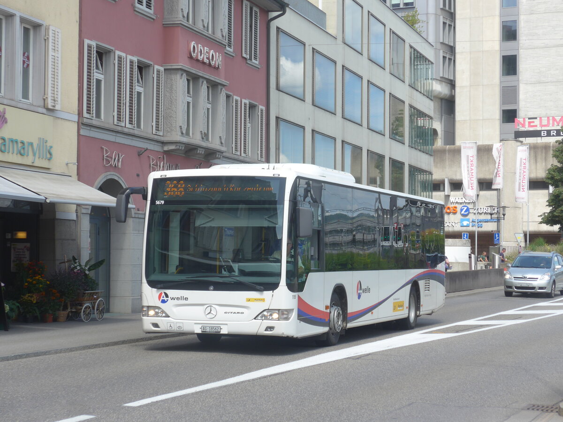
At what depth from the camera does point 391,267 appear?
17047 mm

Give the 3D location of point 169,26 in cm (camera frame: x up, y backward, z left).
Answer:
(499, -2320, 302)

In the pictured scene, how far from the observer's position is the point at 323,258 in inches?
542

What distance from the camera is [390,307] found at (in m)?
16.9

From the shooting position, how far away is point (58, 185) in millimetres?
17750

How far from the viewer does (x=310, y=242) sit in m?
13.3

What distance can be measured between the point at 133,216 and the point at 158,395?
44.1ft

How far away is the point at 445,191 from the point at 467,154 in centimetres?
1756

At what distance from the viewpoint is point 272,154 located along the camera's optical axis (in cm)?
3039

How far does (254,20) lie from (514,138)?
181 feet

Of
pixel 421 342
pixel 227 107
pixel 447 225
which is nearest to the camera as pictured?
pixel 421 342

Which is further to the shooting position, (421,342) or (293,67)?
(293,67)

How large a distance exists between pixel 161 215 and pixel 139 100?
9.95 metres

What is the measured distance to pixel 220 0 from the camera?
2555 cm

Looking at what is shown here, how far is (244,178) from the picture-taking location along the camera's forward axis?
1288 centimetres

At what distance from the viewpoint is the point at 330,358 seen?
40.5 ft

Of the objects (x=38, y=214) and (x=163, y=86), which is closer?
(x=38, y=214)

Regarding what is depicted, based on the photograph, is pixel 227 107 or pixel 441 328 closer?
pixel 441 328

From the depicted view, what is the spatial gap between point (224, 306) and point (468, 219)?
5986 cm

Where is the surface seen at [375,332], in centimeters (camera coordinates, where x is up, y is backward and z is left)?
(-249, -1764, -193)

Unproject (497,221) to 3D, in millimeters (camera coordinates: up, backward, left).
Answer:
(-855, -69562, -17500)

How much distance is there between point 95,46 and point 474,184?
4273cm

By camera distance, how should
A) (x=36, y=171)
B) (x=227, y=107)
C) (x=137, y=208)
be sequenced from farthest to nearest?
1. (x=227, y=107)
2. (x=137, y=208)
3. (x=36, y=171)
